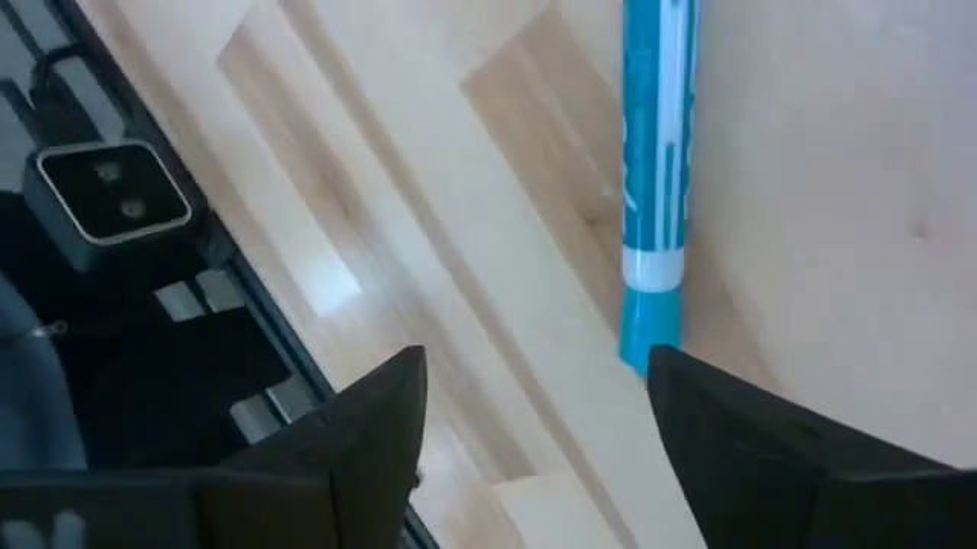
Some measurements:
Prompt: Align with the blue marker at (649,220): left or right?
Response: right

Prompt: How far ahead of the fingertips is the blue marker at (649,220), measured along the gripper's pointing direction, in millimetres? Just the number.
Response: 30

